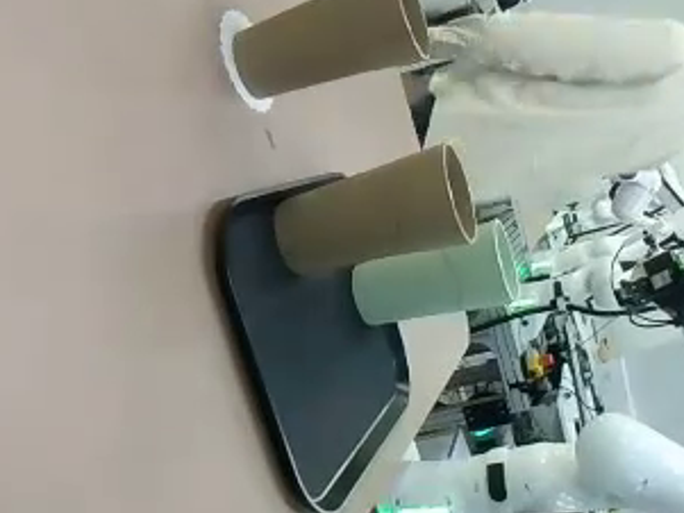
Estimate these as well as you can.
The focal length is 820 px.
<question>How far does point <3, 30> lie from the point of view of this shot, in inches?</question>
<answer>16.8 in.</answer>
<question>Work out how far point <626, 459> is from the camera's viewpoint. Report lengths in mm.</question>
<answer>1014 mm.</answer>
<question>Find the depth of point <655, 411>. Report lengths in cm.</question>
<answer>256.7 cm.</answer>
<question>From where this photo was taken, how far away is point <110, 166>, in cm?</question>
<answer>50.2 cm.</answer>
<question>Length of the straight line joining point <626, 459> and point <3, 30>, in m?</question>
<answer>0.903 m.</answer>
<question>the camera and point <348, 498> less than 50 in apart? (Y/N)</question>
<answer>Y.</answer>
